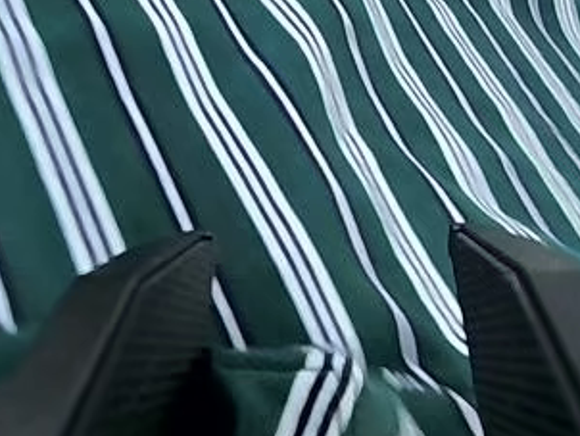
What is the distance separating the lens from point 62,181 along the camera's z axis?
0.434 feet

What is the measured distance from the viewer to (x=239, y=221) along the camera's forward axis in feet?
0.456

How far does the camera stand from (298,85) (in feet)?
0.543

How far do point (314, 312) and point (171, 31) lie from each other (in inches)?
3.32

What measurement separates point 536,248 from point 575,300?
0.041 feet

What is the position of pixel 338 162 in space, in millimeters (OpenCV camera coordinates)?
(13, -15, 157)

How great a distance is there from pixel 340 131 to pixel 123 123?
0.057 meters

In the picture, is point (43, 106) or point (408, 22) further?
point (408, 22)

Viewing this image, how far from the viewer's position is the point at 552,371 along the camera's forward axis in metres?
0.059

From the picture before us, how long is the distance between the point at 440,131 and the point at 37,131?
0.114 m

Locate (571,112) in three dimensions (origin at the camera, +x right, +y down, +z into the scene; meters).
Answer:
(0.108, -0.040, 0.211)

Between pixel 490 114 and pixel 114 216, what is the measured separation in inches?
5.13

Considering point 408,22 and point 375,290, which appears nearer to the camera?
point 375,290

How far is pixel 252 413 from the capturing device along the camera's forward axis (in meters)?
0.085

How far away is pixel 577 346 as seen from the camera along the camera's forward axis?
60 mm

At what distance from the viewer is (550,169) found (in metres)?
0.193

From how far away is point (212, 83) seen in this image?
0.155 meters

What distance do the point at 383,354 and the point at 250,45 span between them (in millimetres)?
94

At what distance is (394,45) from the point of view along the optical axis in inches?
7.59

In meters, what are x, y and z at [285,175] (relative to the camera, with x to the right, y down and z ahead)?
(-0.001, -0.011, 0.149)
